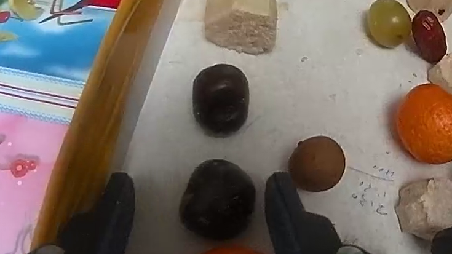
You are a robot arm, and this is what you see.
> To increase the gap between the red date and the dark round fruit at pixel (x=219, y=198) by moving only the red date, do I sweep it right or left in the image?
right
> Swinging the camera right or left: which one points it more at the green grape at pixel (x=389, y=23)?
right
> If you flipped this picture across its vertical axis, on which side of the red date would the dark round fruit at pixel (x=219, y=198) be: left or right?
right
